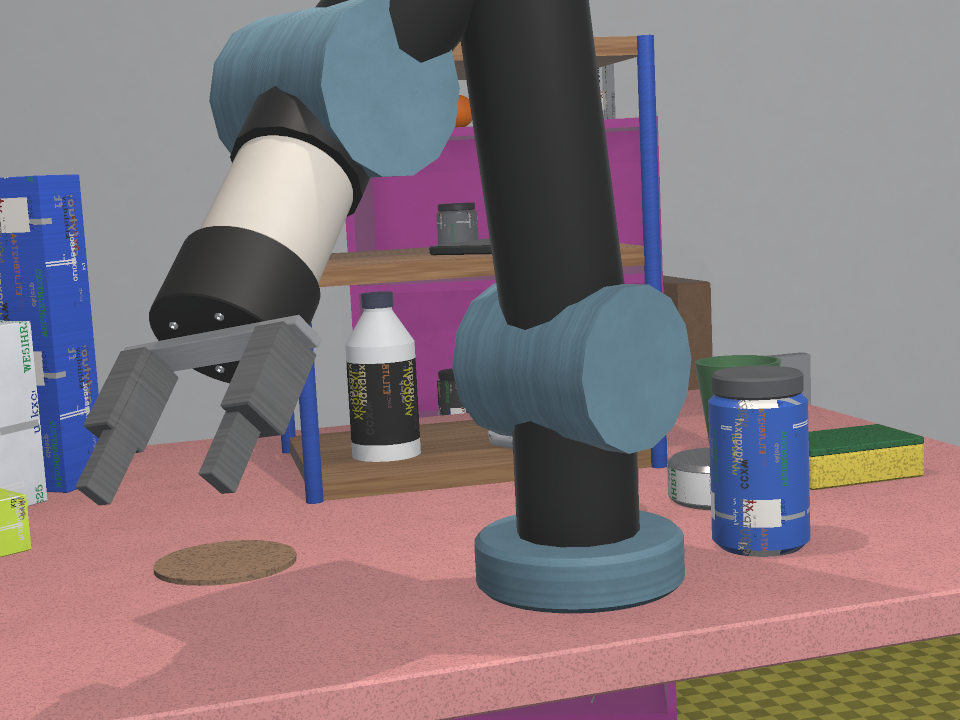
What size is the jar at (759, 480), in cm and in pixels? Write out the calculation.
Physical size ≈ 13.1 cm
Edge pixels: (756, 366), (762, 556)
Size in the image = √((762 - 756)² + (556 - 366)²) = 190 px
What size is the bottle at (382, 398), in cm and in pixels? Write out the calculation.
Physical size ≈ 15.3 cm
Edge pixels: (376, 292), (386, 460)
Size in the image = √((386 - 376)² + (460 - 292)²) = 168 px
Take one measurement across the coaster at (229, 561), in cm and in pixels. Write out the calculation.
Physical size ≈ 10.0 cm
Edge pixels: (154, 571), (295, 554)
Size in the image = √((295 - 154)² + (571 - 554)²) = 142 px
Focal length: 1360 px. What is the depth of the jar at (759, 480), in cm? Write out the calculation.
Distance = focal length · physical size / size in the image = 1360 · 13.1 / 190 = 93.8 cm
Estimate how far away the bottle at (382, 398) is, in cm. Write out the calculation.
Distance = focal length · physical size / size in the image = 1360 · 15.3 / 168 = 123.9 cm
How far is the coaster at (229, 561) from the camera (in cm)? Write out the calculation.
Distance = focal length · physical size / size in the image = 1360 · 10.0 / 142 = 95.8 cm
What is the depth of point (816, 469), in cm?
111.3
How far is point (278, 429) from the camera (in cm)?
66.6
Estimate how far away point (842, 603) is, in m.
0.830
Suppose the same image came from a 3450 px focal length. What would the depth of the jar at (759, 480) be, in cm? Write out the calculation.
Distance = focal length · physical size / size in the image = 3450 · 13.1 / 190 = 237.9 cm
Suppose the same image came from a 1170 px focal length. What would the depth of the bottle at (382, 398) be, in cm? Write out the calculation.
Distance = focal length · physical size / size in the image = 1170 · 15.3 / 168 = 106.6 cm
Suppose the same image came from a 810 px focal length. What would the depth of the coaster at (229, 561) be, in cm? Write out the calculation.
Distance = focal length · physical size / size in the image = 810 · 10.0 / 142 = 57.0 cm
